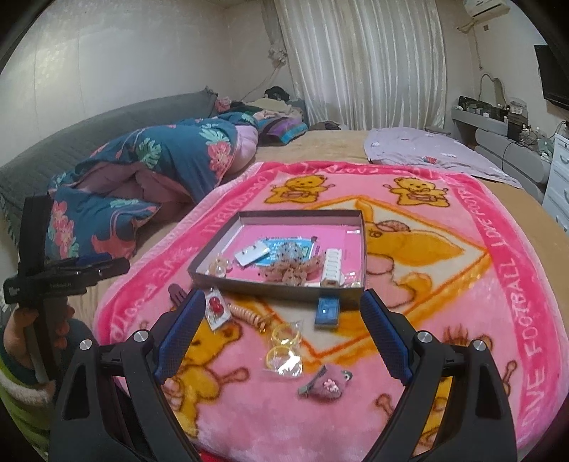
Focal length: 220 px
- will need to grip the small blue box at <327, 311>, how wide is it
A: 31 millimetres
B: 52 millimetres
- A
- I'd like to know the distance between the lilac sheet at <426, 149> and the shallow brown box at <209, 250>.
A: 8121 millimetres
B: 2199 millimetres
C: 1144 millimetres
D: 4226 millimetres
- C
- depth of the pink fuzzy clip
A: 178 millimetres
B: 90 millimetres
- A
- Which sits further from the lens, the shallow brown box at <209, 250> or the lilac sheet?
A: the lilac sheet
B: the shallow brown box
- A
